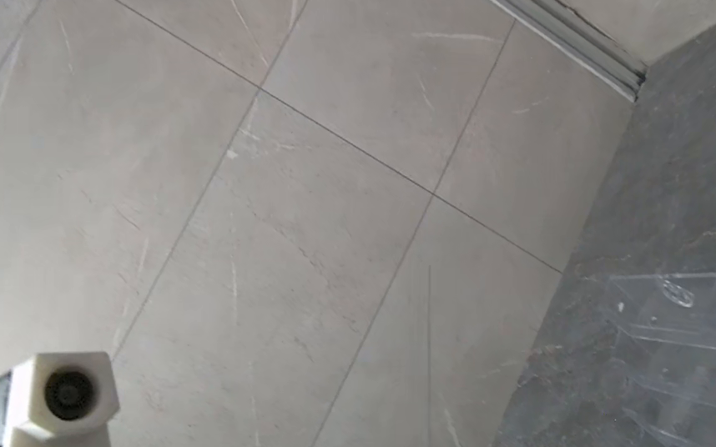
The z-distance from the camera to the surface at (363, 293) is 72 cm.
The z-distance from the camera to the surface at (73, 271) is 68 cm.
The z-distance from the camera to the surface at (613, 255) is 57 cm.
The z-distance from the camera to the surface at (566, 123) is 77 cm.
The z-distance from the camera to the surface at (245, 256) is 70 cm.
